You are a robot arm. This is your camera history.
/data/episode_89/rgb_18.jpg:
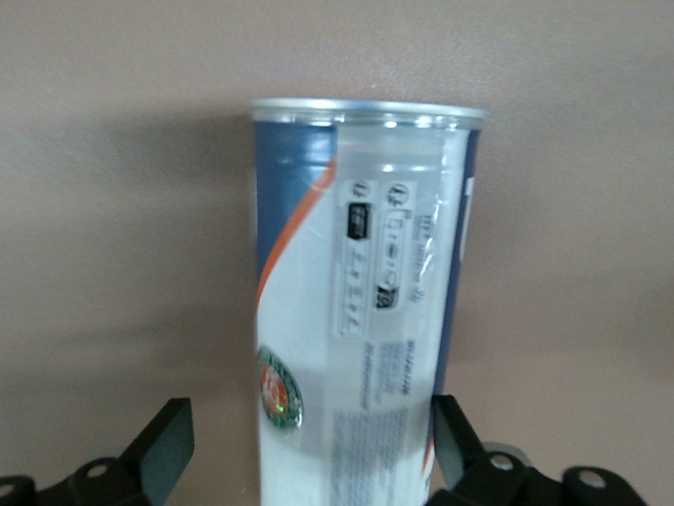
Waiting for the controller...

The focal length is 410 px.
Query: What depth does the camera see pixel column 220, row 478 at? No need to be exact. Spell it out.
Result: two hundred twenty-nine millimetres
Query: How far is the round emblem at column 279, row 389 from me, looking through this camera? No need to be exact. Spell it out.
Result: one hundred forty millimetres
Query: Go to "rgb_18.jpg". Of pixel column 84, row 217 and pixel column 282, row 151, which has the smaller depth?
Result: pixel column 282, row 151
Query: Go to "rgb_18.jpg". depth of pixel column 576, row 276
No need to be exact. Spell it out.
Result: one hundred ninety millimetres
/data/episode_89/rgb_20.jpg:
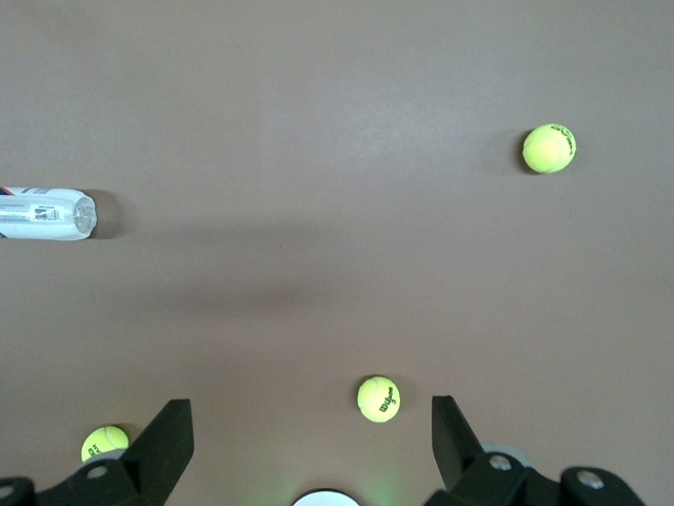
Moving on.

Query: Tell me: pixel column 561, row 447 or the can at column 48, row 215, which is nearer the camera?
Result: the can at column 48, row 215
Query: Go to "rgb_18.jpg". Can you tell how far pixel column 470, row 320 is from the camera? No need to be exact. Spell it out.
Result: one hundred ninety-seven millimetres
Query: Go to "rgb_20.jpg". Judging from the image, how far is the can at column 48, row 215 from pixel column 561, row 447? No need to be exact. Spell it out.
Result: eight hundred eighty-three millimetres
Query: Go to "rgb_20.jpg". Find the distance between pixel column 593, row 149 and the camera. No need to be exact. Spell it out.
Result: six hundred millimetres
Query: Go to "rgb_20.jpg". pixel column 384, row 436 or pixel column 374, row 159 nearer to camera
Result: pixel column 374, row 159
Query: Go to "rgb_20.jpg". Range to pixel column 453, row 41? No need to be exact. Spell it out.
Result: five hundred seventy millimetres
